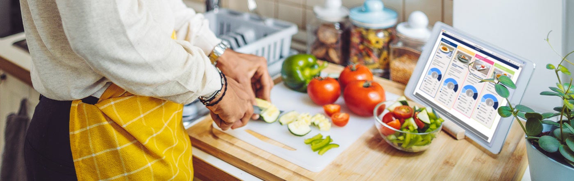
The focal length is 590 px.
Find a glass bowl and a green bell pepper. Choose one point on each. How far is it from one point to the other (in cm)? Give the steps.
Glass bowl: at (404, 133), depth ~ 109.6 cm
Green bell pepper: at (300, 71), depth ~ 134.9 cm
Gap across the image ~ 22.6 cm
Depth gap = 134.9 - 109.6 = 25.3 cm
Total distance = sqrt(gap across the image**2 + depth gap**2) = sqrt(22.6**2 + 25.3**2) = 33.9 cm
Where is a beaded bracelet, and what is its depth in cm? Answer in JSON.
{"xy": [214, 94], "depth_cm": 103.2}
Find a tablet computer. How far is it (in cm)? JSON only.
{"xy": [463, 85], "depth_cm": 113.3}
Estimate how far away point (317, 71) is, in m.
1.392
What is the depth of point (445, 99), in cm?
116.9
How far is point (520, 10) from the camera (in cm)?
117.4
